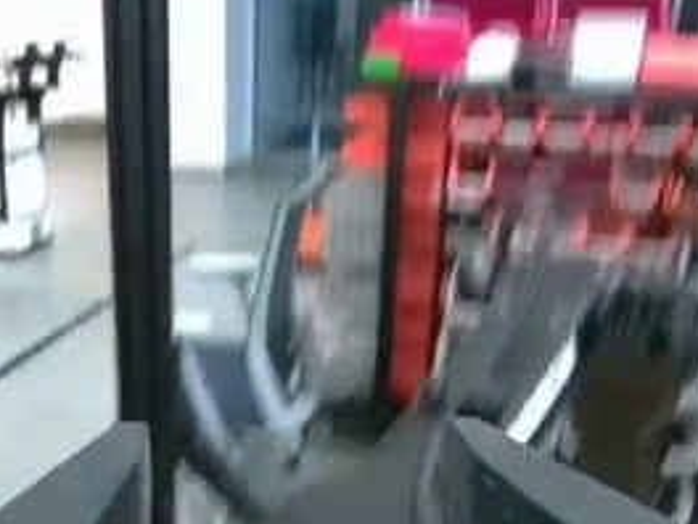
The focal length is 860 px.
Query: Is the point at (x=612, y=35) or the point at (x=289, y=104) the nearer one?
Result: the point at (x=612, y=35)
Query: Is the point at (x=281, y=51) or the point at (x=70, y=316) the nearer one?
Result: the point at (x=70, y=316)
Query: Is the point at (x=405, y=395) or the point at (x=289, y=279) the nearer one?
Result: the point at (x=289, y=279)
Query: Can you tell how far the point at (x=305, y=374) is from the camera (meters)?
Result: 2.46 metres
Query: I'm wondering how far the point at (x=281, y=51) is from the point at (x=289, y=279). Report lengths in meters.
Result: 3.03 metres
